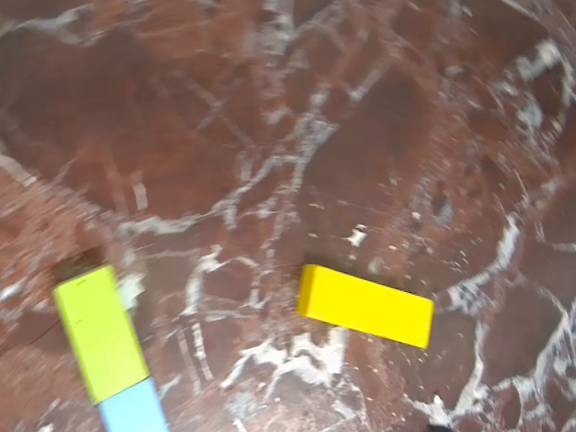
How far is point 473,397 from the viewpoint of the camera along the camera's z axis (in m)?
0.357

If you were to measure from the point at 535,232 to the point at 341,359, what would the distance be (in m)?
0.195

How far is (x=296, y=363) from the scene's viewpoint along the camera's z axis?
291mm

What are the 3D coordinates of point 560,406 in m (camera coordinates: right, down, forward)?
(0.199, 0.134, 0.398)

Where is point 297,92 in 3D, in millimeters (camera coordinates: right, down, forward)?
(4, -77, 303)

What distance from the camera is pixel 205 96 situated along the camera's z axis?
0.891 ft

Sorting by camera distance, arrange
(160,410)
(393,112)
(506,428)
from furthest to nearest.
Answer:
(506,428)
(393,112)
(160,410)

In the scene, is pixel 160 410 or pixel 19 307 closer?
pixel 19 307

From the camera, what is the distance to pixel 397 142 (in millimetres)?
340

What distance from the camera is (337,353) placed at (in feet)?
1.004

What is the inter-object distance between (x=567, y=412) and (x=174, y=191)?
0.344 meters

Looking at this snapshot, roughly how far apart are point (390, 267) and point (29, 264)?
0.233m

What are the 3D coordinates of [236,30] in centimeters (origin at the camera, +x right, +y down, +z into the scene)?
(-3.4, -11.2, 28.4)

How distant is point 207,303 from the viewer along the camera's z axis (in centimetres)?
26.5

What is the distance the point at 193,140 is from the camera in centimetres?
26.6

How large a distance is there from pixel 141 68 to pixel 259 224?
115 millimetres

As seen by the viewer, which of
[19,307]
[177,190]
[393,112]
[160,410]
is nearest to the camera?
[19,307]

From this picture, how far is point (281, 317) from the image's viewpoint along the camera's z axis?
0.944 feet

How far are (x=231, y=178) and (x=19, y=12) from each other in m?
0.151

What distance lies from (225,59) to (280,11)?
53mm

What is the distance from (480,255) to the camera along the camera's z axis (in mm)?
370

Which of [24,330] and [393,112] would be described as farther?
[393,112]

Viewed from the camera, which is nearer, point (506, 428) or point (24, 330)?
point (24, 330)
